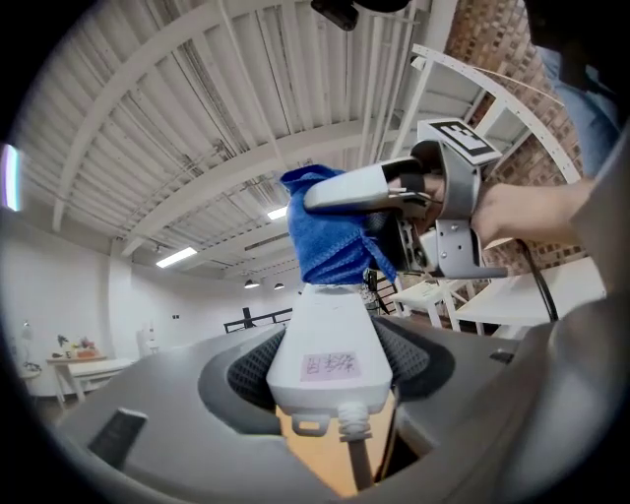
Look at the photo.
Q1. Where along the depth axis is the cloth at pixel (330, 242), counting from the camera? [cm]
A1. Looking through the camera, the cloth at pixel (330, 242) is about 11.6 centimeters away.

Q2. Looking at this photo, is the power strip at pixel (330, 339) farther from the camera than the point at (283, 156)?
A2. nope

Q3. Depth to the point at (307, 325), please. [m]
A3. The distance from the camera to the point at (307, 325) is 0.097 meters.

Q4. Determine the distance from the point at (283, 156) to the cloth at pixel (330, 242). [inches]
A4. Straight-line distance, the point at (283, 156) to the cloth at pixel (330, 242): 69.1 inches.

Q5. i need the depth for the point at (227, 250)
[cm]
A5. Relative to the camera, the point at (227, 250) sits at a depth of 306.9 centimeters.

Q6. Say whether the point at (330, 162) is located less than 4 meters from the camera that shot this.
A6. yep

